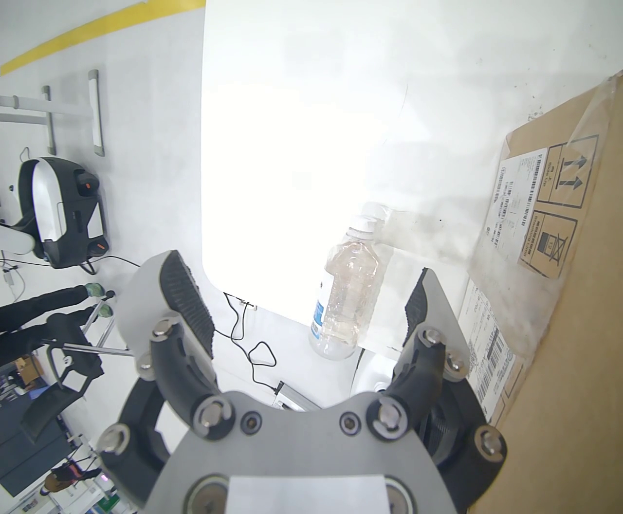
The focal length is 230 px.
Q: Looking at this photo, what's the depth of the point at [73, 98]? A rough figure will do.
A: about 4 feet
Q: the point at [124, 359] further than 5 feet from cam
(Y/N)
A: Y
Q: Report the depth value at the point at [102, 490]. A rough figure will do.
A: about 10 feet
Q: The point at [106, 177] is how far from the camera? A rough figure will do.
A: about 5 feet
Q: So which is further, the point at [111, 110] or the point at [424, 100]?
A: the point at [111, 110]
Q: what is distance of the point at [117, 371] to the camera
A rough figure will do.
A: about 7 feet
